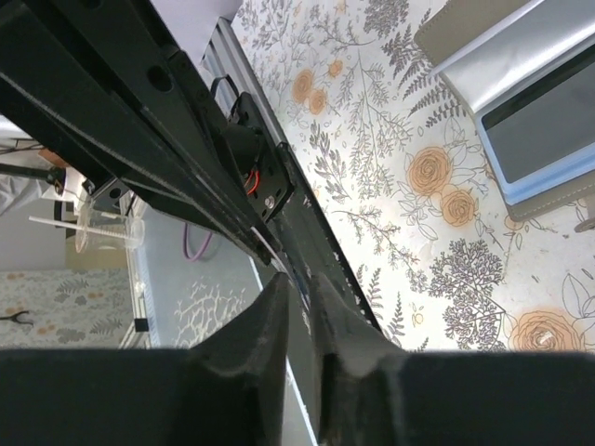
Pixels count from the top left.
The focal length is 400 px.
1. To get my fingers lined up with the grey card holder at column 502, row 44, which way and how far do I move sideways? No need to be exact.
right: 0.13 metres
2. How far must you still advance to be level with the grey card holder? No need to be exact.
roughly 0.17 metres
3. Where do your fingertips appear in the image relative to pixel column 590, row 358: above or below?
above
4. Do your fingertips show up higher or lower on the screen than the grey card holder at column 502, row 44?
lower
